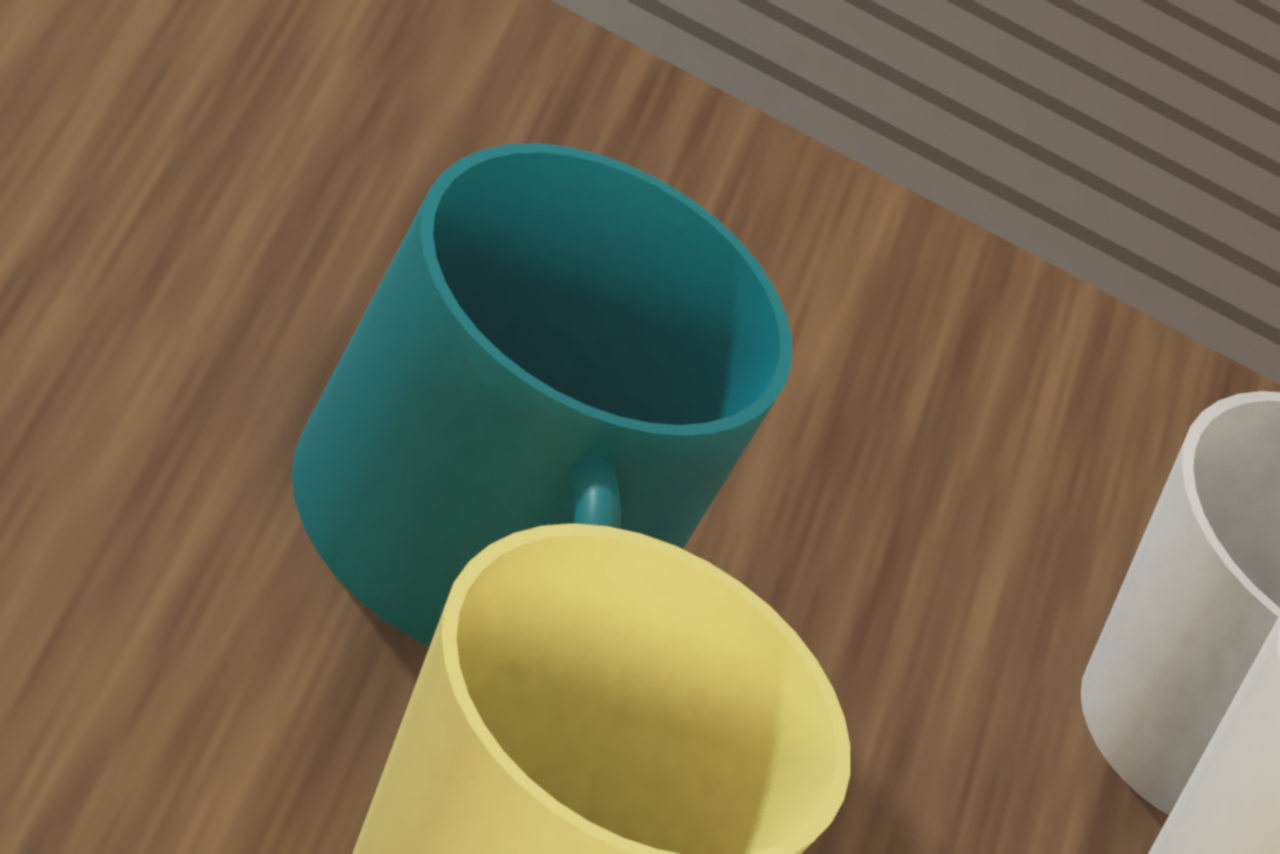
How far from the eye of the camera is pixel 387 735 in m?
0.937

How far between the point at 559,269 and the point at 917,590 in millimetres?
125

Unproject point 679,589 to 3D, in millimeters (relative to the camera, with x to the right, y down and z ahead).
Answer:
(8, 33, 860)

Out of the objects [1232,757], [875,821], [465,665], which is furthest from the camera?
[875,821]

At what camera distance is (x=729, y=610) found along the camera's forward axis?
2.817 ft

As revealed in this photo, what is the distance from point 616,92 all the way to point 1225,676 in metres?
0.252

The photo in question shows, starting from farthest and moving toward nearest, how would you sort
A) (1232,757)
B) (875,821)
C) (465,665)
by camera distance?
(875,821) > (1232,757) > (465,665)

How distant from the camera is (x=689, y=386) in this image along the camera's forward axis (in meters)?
0.996

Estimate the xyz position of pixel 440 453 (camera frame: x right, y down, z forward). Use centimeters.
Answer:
(-4.3, 0.6, 93.3)

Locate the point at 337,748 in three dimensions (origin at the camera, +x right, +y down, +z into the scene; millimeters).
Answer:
(-65, 70, 928)

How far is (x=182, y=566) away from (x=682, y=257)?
0.137 m

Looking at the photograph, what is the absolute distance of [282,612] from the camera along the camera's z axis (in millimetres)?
951

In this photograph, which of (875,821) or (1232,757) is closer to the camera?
(1232,757)

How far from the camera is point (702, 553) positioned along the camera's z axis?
102.4cm

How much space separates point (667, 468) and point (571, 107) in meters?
0.219

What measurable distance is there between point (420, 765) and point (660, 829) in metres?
0.079

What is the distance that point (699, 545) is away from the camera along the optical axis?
102.5 centimetres

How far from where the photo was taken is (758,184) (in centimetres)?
113.7

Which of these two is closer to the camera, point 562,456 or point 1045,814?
point 562,456

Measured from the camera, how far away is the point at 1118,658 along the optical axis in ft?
3.353

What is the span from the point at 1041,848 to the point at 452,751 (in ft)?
0.774

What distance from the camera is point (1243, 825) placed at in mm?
911
